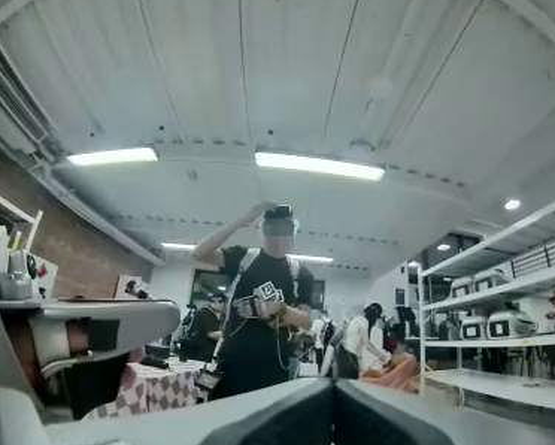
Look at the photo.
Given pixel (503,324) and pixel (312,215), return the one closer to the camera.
Pixel (503,324)
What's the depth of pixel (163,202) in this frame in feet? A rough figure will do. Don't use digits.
Twelve feet
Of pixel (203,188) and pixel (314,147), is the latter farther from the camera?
No
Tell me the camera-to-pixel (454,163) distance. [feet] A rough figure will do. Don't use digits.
Seven feet
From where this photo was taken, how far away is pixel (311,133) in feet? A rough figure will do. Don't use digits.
Seven feet
